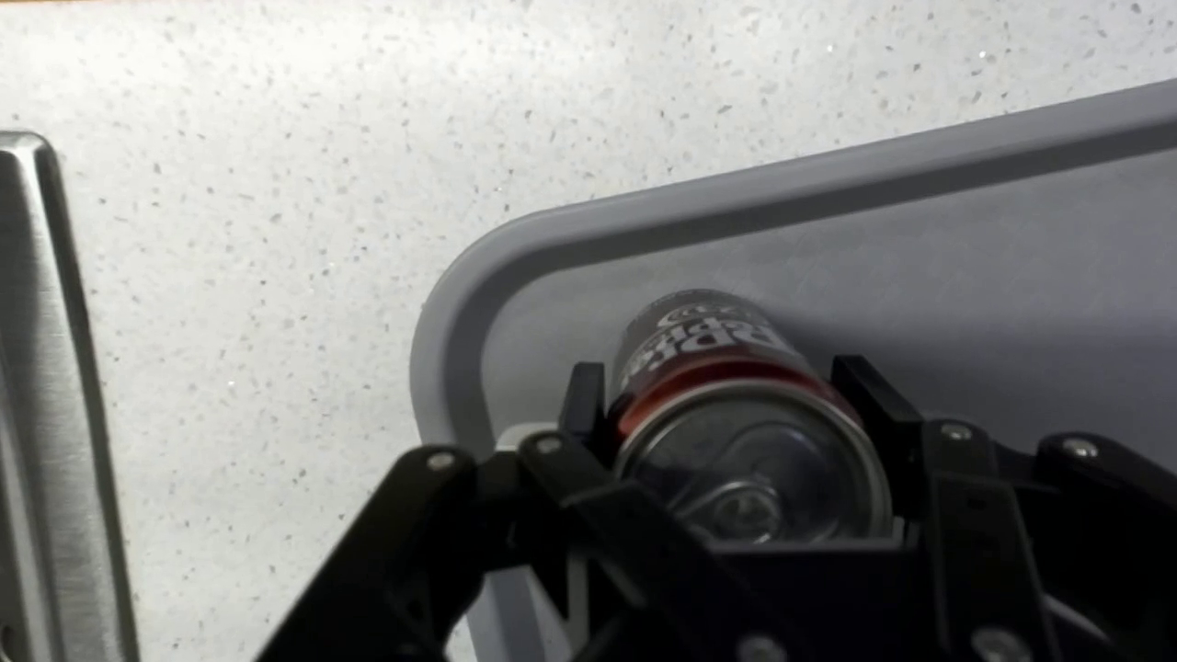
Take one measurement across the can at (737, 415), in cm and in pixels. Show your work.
Actual span ≈ 4.9 cm
Edges: (609, 418), (854, 413)
Apparent span = √((854 - 609)² + (418 - 413)²) = 245 px
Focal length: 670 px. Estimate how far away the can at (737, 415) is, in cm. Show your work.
Depth = focal length × actual span / apparent span = 670 × 4.9 / 245 = 13.4 cm
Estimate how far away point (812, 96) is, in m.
0.218
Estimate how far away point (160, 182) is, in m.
0.234
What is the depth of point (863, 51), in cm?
21.6
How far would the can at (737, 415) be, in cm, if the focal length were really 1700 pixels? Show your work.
Depth = focal length × actual span / apparent span = 1700 × 4.9 / 245 = 34.0 cm
